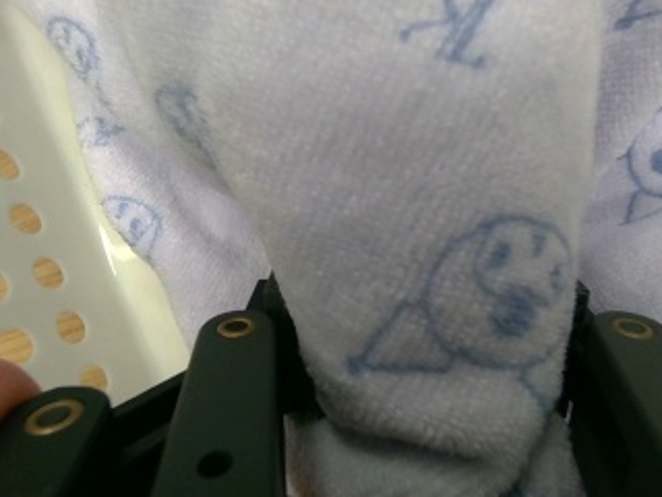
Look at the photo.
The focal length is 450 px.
Q: what depth is point (205, 309) at
In m, please.
A: 0.112 metres
Q: distance point (205, 309) and point (69, 297)
In m, please.
A: 0.058 metres
Q: In terms of distance to the camera, which is greater: point (375, 247) or point (69, 297)?
A: Point (69, 297)
